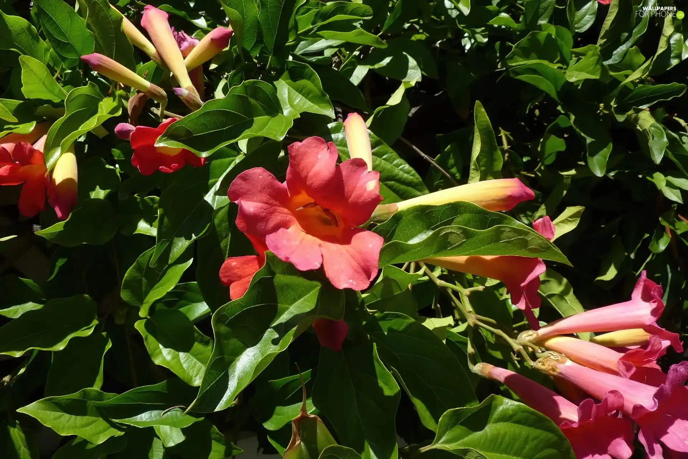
Q1. Can you see whether the pink trumpet flower at 618,316 or the flower petal at 260,202 is farther from the camera?
A1. the pink trumpet flower

Q2. What is the maximum extent of the elongated flower tube at 466,193?
A2. 6.5 cm

Q3. How long would the dark green leaf at 459,234 be if I held it up to a ruler?
A3. 7.0 cm

Q4. Along whichever side is longest, how long is the flower petal at 260,202?
A4. 3.3 cm

Q5. Now determine: the dark green leaf at 459,234 or the flower bud at 166,43, which is farther from the camera?
A5. the flower bud

